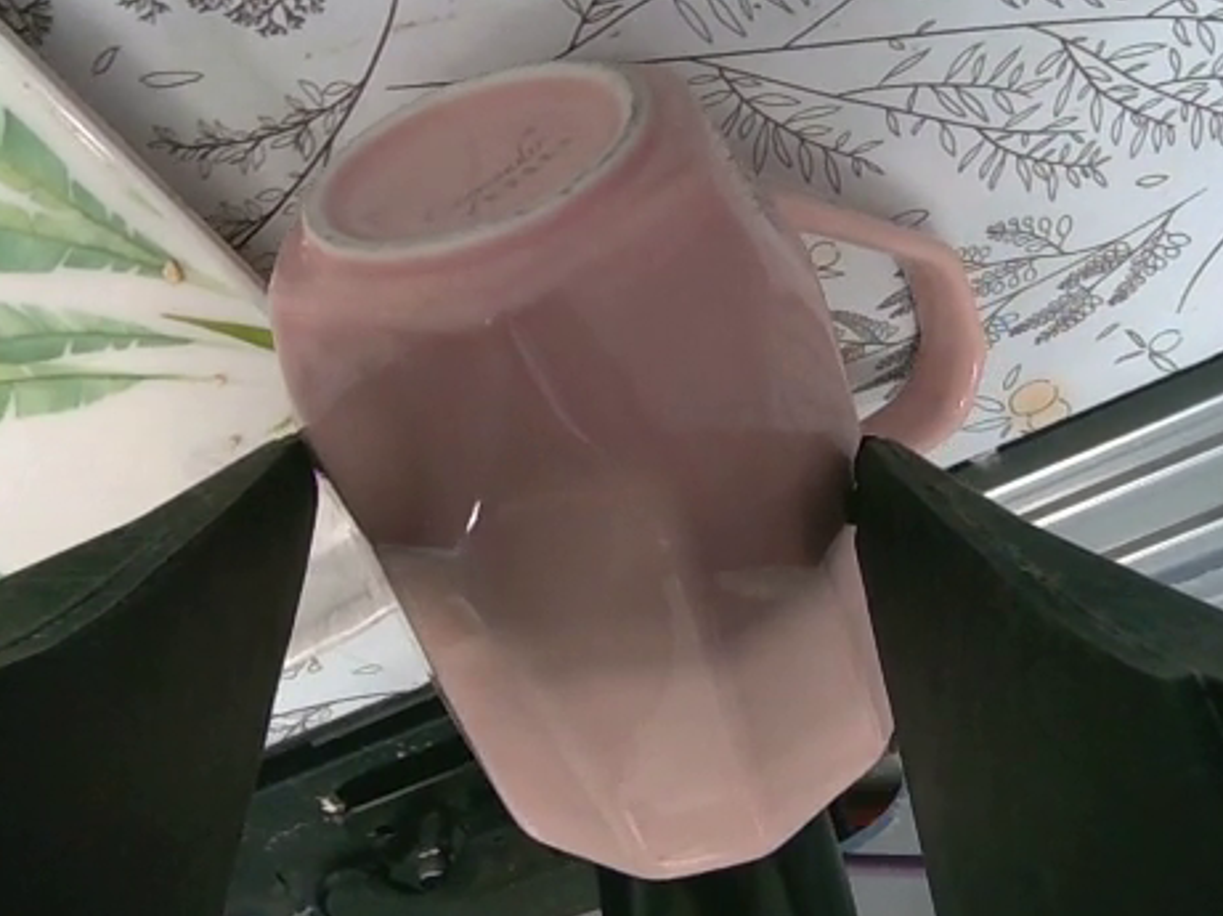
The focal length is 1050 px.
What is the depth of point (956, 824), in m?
0.10
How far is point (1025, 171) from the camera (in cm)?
18.9
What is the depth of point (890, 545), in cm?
12.7
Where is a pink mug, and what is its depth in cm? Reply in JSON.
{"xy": [566, 370], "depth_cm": 11.9}
